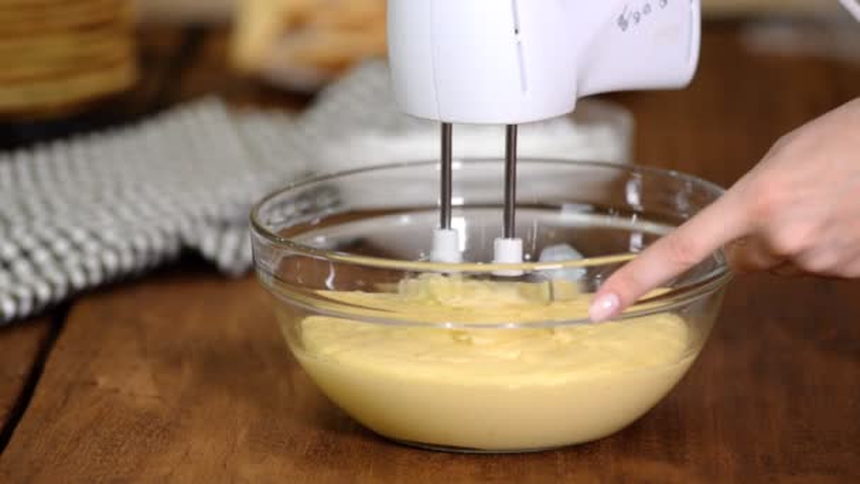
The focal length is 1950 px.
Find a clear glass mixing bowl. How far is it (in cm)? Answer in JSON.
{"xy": [477, 313], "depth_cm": 91.9}
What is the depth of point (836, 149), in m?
0.887
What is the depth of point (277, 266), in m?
0.964
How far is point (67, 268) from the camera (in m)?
1.210
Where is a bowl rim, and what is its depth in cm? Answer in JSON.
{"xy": [487, 266], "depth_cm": 88.9}
